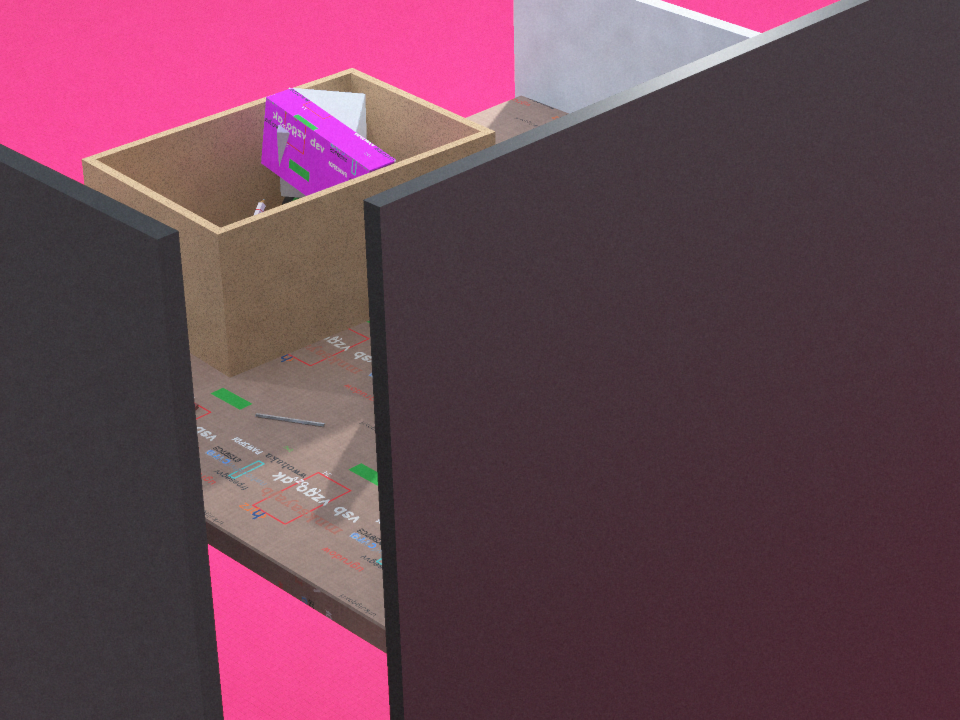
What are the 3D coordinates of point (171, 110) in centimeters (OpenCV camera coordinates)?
(-67.3, -54.5, 531.8)

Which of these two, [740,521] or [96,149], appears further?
[96,149]

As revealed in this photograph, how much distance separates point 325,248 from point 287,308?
0.251 ft

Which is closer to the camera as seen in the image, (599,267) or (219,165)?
(599,267)

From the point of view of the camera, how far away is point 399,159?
2.873 metres

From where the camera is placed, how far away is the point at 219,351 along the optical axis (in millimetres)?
2598

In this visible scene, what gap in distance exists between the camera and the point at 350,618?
2227mm

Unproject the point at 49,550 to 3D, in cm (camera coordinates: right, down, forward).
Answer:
(-37.3, 16.5, 211.0)

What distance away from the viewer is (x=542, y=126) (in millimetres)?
2087

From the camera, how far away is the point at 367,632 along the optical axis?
7.265 feet

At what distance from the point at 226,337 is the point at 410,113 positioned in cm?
40.7

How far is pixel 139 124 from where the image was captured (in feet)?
17.240

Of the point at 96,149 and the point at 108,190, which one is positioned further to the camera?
the point at 96,149

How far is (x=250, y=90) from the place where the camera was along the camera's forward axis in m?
5.406

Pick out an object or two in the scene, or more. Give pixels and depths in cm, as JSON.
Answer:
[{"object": "box", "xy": [315, 145], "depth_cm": 270.0}]

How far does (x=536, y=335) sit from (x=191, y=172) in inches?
30.15

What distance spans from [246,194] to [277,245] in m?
0.291

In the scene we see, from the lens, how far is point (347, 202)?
2620mm
